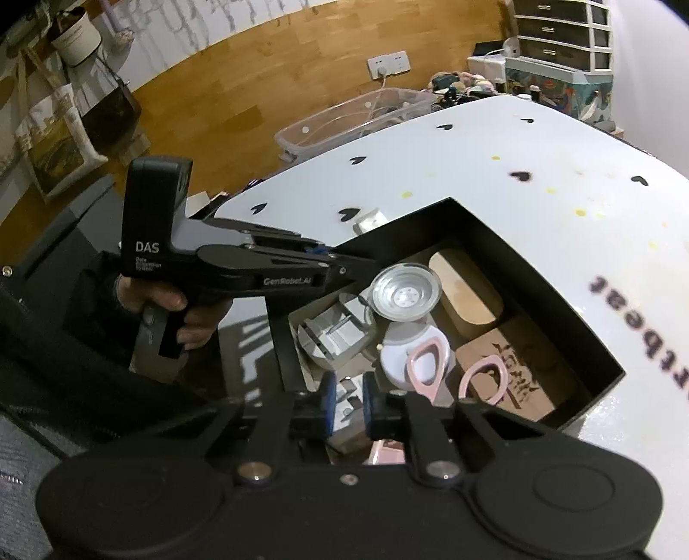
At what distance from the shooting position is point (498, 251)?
8.44 inches

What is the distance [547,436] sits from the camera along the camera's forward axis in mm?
61

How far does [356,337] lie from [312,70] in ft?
3.467

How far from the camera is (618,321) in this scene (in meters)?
0.202

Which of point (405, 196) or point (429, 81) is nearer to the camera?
point (405, 196)

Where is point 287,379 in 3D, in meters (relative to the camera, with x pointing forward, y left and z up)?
(0.194, 0.040, -0.051)

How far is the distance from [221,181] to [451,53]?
106.4 cm

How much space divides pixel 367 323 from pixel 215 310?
4.61 inches

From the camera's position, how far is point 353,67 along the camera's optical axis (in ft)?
3.087

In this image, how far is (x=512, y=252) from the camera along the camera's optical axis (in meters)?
0.198

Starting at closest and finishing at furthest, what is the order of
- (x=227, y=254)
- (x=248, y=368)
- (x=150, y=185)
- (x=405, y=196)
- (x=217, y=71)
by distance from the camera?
(x=150, y=185), (x=227, y=254), (x=248, y=368), (x=405, y=196), (x=217, y=71)

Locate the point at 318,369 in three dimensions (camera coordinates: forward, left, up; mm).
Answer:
(262, 28, -59)

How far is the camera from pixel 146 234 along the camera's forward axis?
15.5 cm

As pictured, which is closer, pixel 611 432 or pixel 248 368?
pixel 611 432

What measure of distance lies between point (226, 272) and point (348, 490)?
148mm

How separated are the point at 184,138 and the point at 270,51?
16.52 inches

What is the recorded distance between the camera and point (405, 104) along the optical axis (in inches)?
29.45

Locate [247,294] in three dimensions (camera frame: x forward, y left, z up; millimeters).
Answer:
(183, 61, 2)

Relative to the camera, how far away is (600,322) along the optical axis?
20.8 centimetres

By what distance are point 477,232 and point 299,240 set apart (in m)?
0.144

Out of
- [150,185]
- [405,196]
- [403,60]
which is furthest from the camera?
[403,60]

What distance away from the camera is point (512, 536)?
35mm

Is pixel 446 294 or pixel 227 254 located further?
pixel 446 294
